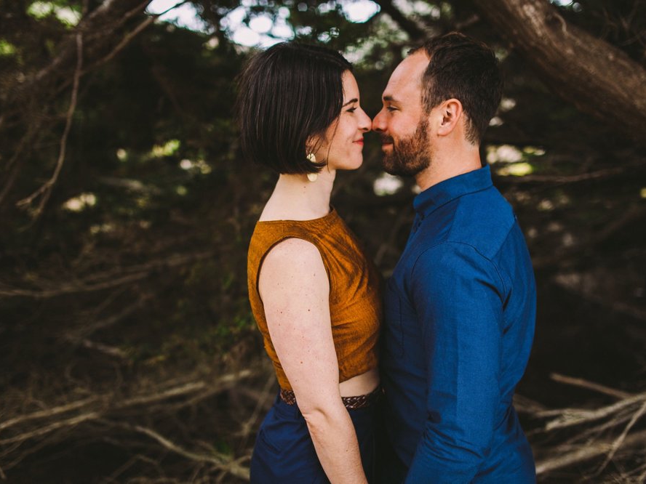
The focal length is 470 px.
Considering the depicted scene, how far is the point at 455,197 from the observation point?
4.72 feet

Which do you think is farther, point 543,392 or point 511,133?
point 543,392

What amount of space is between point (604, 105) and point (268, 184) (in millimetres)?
2075

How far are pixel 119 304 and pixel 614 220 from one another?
4.36 meters

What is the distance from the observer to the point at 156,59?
10.1ft

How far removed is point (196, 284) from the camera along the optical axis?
10.9 feet

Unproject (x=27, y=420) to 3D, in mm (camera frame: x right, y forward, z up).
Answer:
(-1861, 3048, -1125)

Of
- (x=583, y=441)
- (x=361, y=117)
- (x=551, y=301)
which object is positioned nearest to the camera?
(x=361, y=117)

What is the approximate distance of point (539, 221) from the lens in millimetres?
4034

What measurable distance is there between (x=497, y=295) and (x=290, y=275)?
0.55 metres

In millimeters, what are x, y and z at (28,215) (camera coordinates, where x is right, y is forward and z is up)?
(-2278, 3741, 205)

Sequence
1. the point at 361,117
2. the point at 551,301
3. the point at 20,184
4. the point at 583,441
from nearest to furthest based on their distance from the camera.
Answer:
1. the point at 361,117
2. the point at 583,441
3. the point at 20,184
4. the point at 551,301

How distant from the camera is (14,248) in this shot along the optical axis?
12.5 ft

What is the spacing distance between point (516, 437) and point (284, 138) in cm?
119

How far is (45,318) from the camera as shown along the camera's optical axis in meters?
3.97

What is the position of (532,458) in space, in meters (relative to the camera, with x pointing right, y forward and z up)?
(0.70, 1.57, -0.73)

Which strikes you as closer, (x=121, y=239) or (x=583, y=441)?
(x=583, y=441)

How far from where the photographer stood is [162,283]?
3.67 metres

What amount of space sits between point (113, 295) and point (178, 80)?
171 cm

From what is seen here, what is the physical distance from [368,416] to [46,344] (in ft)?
11.8

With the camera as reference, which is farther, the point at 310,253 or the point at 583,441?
the point at 583,441

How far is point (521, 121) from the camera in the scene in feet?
10.9

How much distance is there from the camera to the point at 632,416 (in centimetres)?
243
